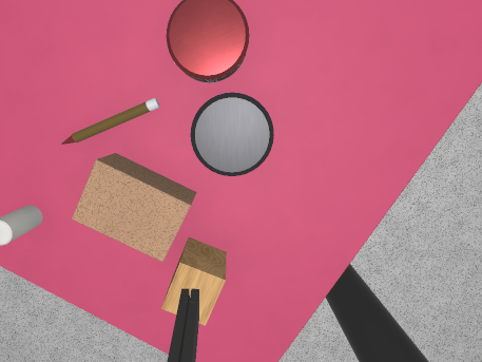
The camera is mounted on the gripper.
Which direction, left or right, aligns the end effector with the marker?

Left

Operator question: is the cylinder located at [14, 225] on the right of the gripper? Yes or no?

No

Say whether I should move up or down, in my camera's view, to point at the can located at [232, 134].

Up

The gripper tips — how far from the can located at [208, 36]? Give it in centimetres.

26.0 cm

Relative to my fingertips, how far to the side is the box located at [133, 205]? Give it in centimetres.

Left 7.7 cm

